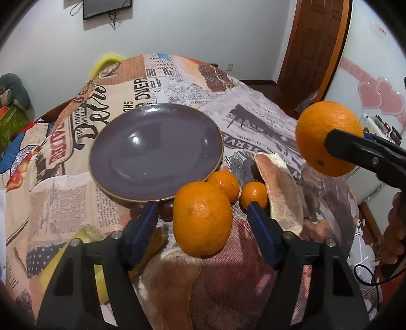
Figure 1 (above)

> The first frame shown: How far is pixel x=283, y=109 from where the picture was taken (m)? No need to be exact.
1.57 m
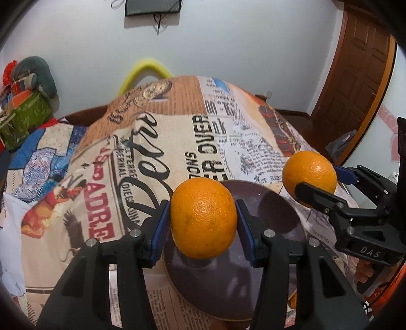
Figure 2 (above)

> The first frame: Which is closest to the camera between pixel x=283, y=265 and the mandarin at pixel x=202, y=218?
Pixel x=283, y=265
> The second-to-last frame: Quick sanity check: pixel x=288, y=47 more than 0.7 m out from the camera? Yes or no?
Yes
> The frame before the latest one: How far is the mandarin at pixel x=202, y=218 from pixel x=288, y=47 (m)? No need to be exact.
2.37 m
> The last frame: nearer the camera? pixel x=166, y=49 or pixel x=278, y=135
Pixel x=278, y=135
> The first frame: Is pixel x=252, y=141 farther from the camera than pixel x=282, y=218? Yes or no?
Yes
